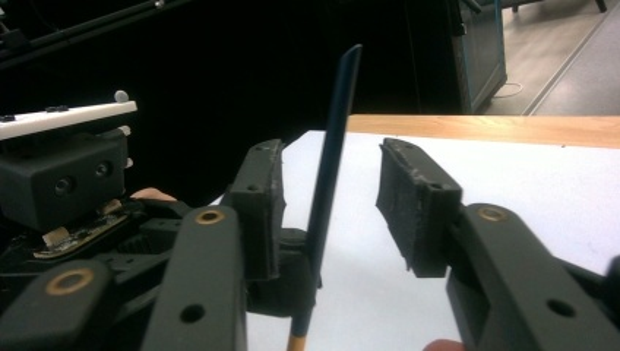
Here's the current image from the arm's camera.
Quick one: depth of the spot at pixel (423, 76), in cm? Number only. 137.7
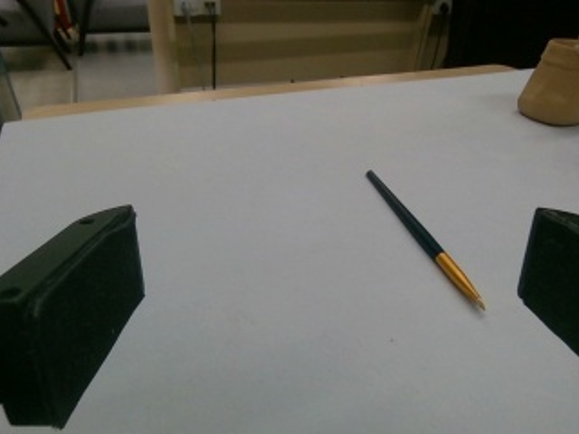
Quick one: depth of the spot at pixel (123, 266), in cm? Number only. 8.4
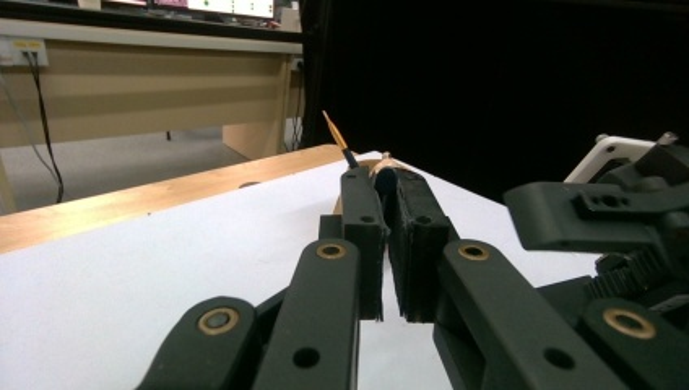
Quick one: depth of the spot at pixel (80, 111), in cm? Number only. 128.3
